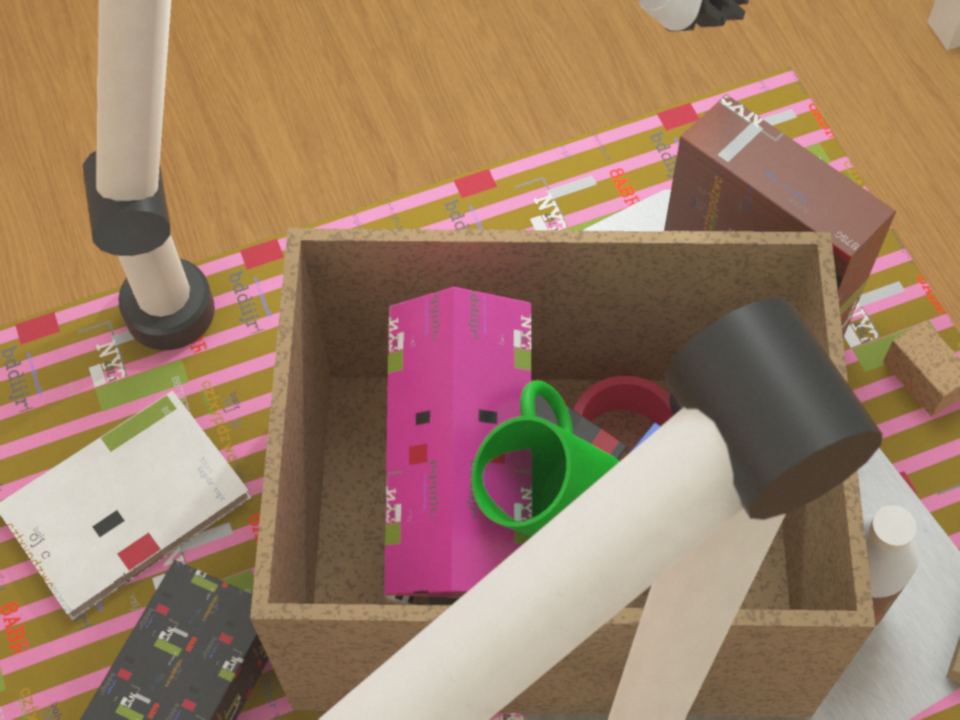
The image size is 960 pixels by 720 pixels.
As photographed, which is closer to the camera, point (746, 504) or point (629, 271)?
point (746, 504)

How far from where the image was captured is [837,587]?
1002 millimetres

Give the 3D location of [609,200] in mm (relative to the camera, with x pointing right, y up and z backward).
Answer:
(120, 148, -1364)

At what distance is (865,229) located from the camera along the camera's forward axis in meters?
1.10

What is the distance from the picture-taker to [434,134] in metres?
2.18

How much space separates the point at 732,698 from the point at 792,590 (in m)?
0.11

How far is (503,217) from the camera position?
135.6cm

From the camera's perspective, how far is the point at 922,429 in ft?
4.09

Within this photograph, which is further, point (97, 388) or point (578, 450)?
point (97, 388)

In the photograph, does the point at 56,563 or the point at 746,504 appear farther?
the point at 56,563

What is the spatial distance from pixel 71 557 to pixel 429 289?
363 millimetres

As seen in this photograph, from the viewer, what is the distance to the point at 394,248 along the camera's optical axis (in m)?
1.09

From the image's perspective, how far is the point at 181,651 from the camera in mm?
1099

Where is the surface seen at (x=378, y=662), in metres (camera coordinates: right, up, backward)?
(-0.071, -0.211, -1.027)

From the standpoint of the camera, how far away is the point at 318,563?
1.20 metres

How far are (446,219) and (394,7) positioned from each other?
104.1 cm

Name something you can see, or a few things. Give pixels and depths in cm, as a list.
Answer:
- box (442, 434): 98.7 cm

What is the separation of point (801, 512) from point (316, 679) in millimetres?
387
